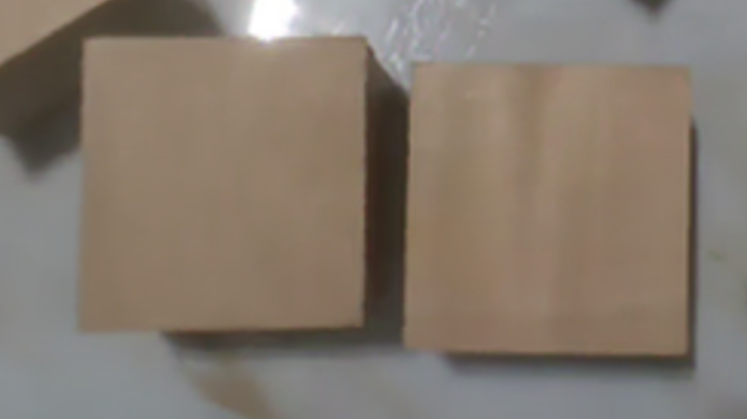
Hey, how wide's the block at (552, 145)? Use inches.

roughly 2.3 in

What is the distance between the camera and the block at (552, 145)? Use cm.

roughly 28.6 cm

